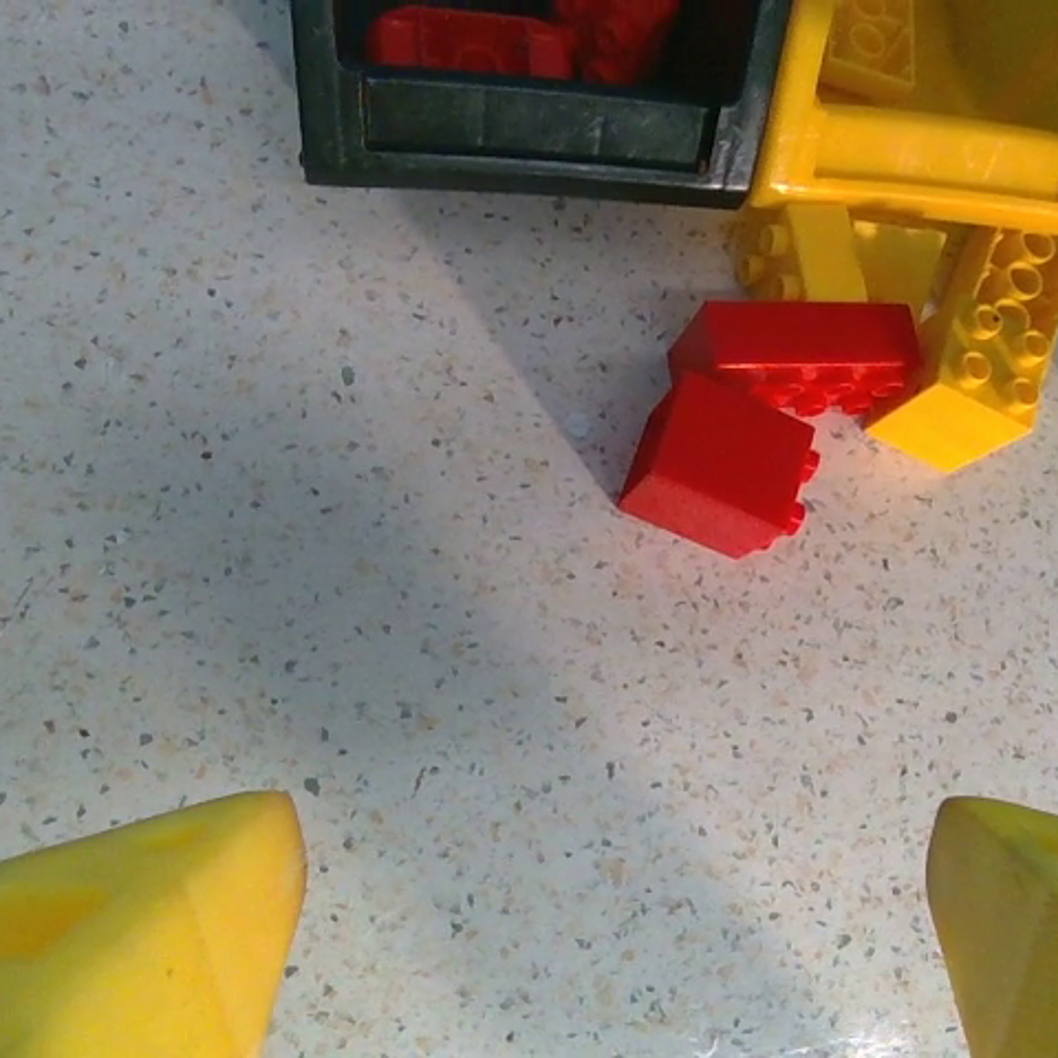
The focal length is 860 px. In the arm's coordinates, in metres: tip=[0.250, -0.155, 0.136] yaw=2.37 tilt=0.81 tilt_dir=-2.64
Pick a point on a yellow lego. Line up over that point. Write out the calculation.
Yellow lego: at (990, 331)
Going straight down, the gripper lands at: (464, 810)
Offset right in the picture: about 0.142 m
Offset up in the picture: about 0.134 m
Picture right, in the arm's axes = (cos(yaw), sin(yaw)) = (cos(2.37), sin(2.37)) = (-0.717, 0.697)
Picture up, in the arm's axes = (-sin(yaw), cos(yaw)) = (-0.697, -0.717)
Move = offset right * picture right + offset up * picture up = 0.142 * (-0.717, 0.697) + 0.134 * (-0.697, -0.717) = (-0.195, 0.003) m
New position = tip + move = (0.250, -0.155) + (-0.195, 0.003) = (0.055, -0.152) m
Distance to move = sqrt((-0.195)^2 + 0.003^2) = 0.195 m
Lined up before moving (within 0.02 m)? 0.195 >= 0.02, so no
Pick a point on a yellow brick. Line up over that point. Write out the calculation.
Yellow brick: at (794, 252)
Going straight down, the gripper lands at: (464, 810)
Offset right in the picture: about 0.080 m
Offset up in the picture: about 0.150 m
Picture right, in the arm's axes = (cos(yaw), sin(yaw)) = (cos(2.37), sin(2.37)) = (-0.717, 0.697)
Picture up, in the arm's axes = (-sin(yaw), cos(yaw)) = (-0.697, -0.717)
Move = offset right * picture right + offset up * picture up = 0.080 * (-0.717, 0.697) + 0.150 * (-0.697, -0.717) = (-0.162, -0.052) m
New position = tip + move = (0.250, -0.155) + (-0.162, -0.052) = (0.088, -0.207) m
Distance to move = sqrt((-0.162)^2 + (-0.052)^2) = 0.170 m
Lined up before moving (within 0.02 m)? 0.170 >= 0.02, so no
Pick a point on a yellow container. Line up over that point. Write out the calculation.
Yellow container: at (902, 115)
Going straight down, the gripper lands at: (464, 810)
Offset right in the picture: about 0.107 m
Offset up in the picture: about 0.189 m
Picture right, in the arm's axes = (cos(yaw), sin(yaw)) = (cos(2.37), sin(2.37)) = (-0.717, 0.697)
Picture up, in the arm's axes = (-sin(yaw), cos(yaw)) = (-0.697, -0.717)
Move = offset right * picture right + offset up * picture up = 0.107 * (-0.717, 0.697) + 0.189 * (-0.697, -0.717) = (-0.208, -0.061) m
New position = tip + move = (0.250, -0.155) + (-0.208, -0.061) = (0.042, -0.216) m
Distance to move = sqrt((-0.208)^2 + (-0.061)^2) = 0.217 m
Lined up before moving (within 0.02 m)? 0.217 >= 0.02, so no
